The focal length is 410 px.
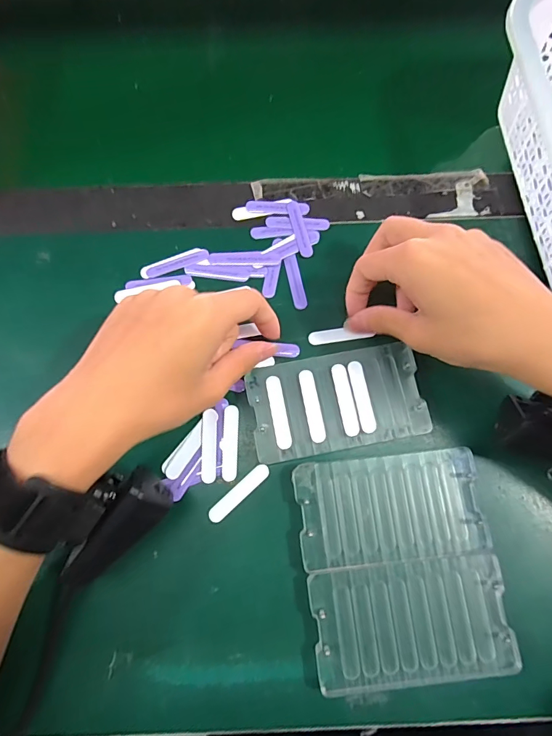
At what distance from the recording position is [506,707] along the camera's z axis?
0.812ft

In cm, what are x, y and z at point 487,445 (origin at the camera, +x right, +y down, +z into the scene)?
(15.0, 5.5, 28.8)

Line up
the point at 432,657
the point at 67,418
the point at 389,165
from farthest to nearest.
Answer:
the point at 389,165 > the point at 432,657 > the point at 67,418

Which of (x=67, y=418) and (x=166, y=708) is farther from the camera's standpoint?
(x=166, y=708)

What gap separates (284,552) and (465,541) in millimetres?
119

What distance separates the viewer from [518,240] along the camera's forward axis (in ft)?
1.074

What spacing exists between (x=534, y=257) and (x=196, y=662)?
1.247 ft

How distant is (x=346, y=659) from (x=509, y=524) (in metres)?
0.140

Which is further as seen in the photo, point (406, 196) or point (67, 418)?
point (406, 196)

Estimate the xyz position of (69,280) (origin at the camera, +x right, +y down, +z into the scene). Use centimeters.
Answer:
(-16.3, -7.0, 32.1)

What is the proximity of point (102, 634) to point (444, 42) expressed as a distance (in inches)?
21.08

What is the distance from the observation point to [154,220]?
0.332 metres

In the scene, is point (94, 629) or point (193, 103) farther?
point (193, 103)

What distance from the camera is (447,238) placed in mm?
237

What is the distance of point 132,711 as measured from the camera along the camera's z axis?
253mm

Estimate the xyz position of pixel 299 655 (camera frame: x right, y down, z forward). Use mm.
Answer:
(15, 184, 259)

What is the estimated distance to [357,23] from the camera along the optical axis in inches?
14.95

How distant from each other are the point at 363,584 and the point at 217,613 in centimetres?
9.7

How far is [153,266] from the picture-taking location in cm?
32.0

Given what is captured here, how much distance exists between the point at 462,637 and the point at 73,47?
573 mm

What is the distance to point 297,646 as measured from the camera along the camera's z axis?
0.261 metres

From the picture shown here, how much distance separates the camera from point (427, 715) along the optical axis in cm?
24.9

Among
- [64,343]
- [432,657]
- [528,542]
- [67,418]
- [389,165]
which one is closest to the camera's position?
[67,418]
